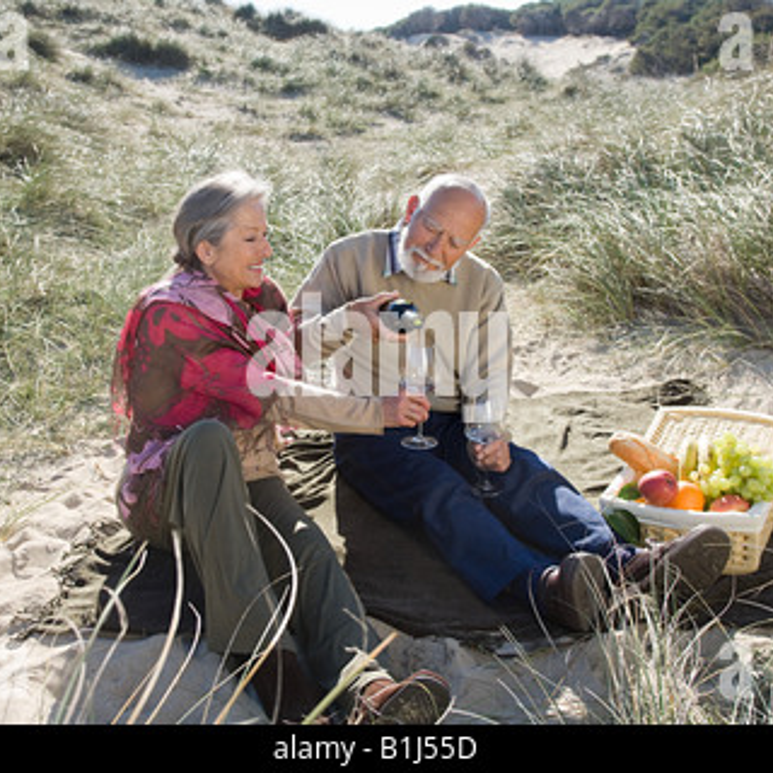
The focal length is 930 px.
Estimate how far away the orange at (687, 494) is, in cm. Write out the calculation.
Opposite edges: (670, 503), (706, 503)
Physical span ≈ 13.3 cm
Apparent span = 706 - 670 = 36 px
Distance from the camera = focal length × physical span / apparent span = 930 × 13.3 / 36 = 343.6 cm
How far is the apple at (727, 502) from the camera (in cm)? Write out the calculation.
Opposite edges: (708, 506), (750, 505)
Physical span ≈ 15.0 cm
Apparent span = √((750 - 708)² + (506 - 505)²) = 42 px
Distance from the camera = focal length × physical span / apparent span = 930 × 15.0 / 42 = 332.1 cm
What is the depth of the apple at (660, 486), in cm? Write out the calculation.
Opposite edges: (637, 488), (678, 488)
Physical span ≈ 14.9 cm
Apparent span = 678 - 637 = 41 px
Distance from the camera = focal length × physical span / apparent span = 930 × 14.9 / 41 = 338.0 cm
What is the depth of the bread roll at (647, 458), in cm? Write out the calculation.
Opposite edges: (609, 438), (676, 476)
Physical span ≈ 29.0 cm
Apparent span = √((676 - 609)² + (476 - 438)²) = 77 px
Distance from the camera = focal length × physical span / apparent span = 930 × 29.0 / 77 = 350.3 cm
